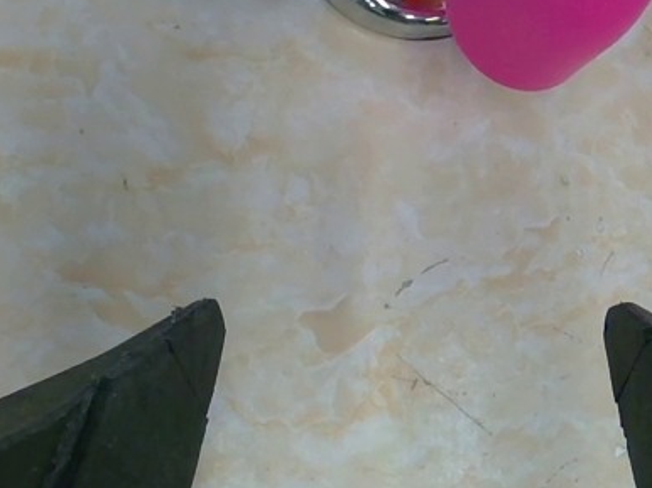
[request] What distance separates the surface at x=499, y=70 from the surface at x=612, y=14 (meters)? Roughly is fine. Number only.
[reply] 0.07
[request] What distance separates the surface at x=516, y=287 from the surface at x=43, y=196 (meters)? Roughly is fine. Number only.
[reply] 0.27
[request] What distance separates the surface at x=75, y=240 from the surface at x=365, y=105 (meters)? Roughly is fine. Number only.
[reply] 0.17
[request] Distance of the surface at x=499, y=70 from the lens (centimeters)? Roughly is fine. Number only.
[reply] 32
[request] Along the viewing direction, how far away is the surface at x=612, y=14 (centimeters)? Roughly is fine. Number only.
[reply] 26
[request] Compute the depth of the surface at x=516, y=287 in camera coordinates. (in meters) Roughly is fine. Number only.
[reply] 0.40
